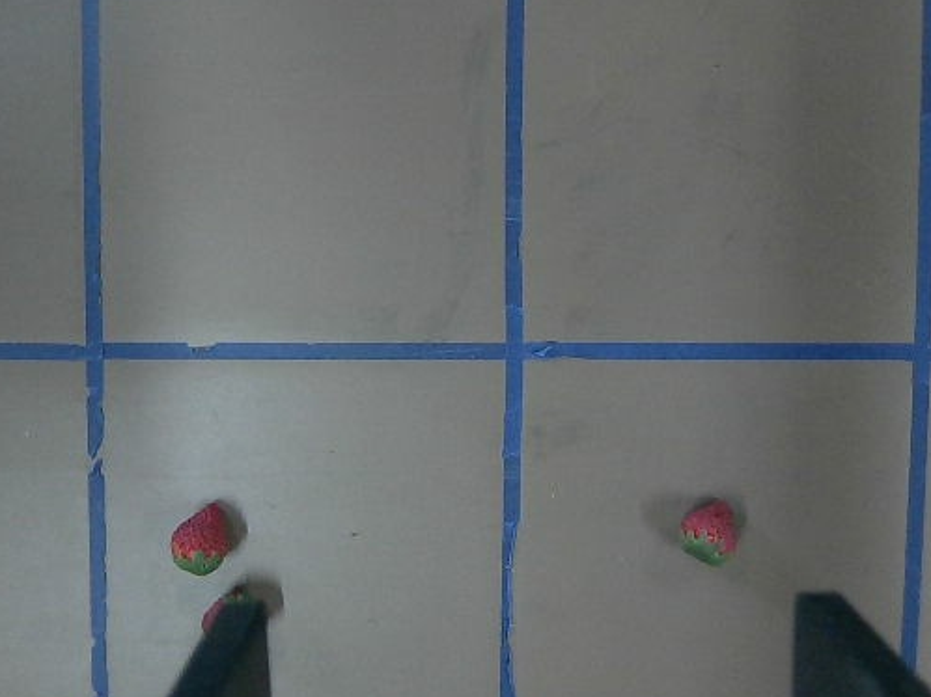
1. Teleop check — nudging the hand 67 cm forward, would it still be short of the lone strawberry at [709, 532]?
(A) Yes (B) No
B
